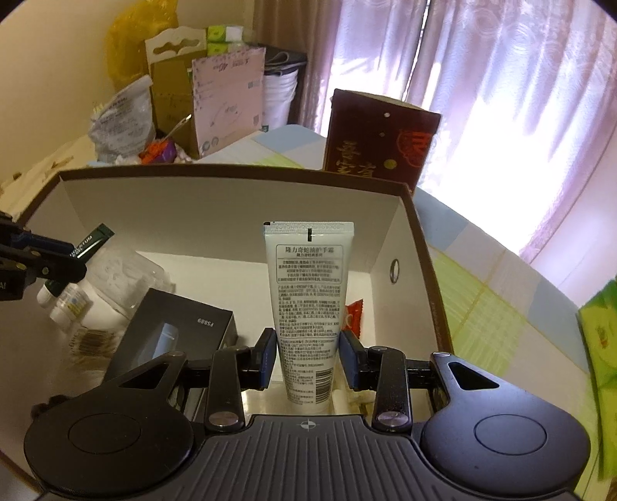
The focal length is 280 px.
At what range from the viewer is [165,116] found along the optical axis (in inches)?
35.26

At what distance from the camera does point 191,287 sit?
10.42 inches

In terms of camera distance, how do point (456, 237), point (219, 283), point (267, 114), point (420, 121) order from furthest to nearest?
point (267, 114) > point (456, 237) > point (219, 283) > point (420, 121)

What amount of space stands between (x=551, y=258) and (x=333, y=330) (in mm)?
1279

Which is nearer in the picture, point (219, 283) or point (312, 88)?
point (219, 283)

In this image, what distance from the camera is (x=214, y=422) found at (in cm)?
5.6

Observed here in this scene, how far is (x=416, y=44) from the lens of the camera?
33.95 inches

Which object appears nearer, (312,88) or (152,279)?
(152,279)

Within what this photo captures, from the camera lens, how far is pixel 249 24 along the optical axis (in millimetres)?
1224

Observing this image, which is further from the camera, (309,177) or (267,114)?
(267,114)

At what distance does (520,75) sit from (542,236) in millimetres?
675

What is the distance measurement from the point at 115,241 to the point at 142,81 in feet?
2.614

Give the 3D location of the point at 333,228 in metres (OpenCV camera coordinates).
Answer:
(0.009, -0.012, 0.094)

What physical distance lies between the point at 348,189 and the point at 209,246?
146 mm

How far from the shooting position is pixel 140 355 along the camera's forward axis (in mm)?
176

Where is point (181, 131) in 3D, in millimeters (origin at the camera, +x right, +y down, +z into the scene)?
(-462, -487, 898)

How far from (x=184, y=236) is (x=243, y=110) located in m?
1.004

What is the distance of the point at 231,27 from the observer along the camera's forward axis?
0.869m

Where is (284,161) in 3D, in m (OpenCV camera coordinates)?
(-0.034, -0.156, 0.415)

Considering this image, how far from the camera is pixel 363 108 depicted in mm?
218

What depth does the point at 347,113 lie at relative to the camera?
0.743ft

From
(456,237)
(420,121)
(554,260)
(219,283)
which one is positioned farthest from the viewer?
(554,260)

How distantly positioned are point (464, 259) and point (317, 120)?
1.241 metres
